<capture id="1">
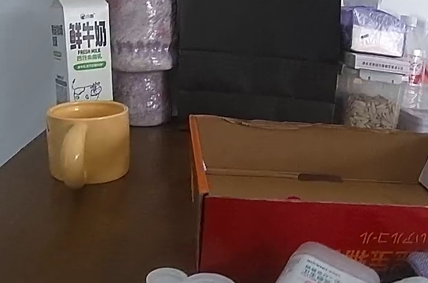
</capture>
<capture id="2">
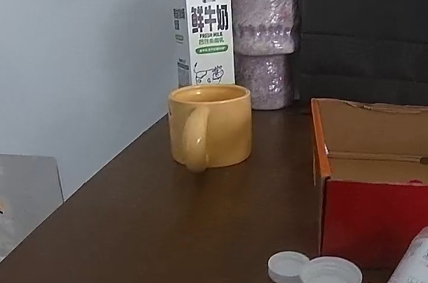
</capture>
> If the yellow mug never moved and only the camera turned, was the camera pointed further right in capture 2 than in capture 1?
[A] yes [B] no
B
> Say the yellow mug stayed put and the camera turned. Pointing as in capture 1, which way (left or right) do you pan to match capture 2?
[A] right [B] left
B
